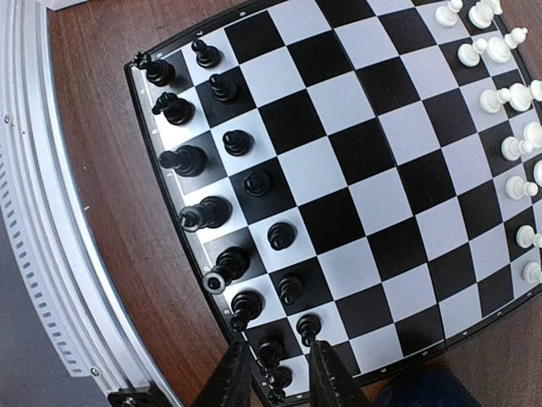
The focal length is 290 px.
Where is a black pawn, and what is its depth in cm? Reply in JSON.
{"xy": [207, 55], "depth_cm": 15.7}
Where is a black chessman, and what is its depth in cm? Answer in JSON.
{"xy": [161, 71], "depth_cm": 16.1}
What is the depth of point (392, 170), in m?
0.16
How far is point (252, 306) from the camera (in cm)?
16.5
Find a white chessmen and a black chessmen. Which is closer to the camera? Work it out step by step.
White chessmen: pixel (446, 13), depth ≈ 13.8 cm
Black chessmen: pixel (187, 160), depth ≈ 15.8 cm
Comparison: 13.8 < 15.8
Closer to the camera: white chessmen
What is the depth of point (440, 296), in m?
0.16
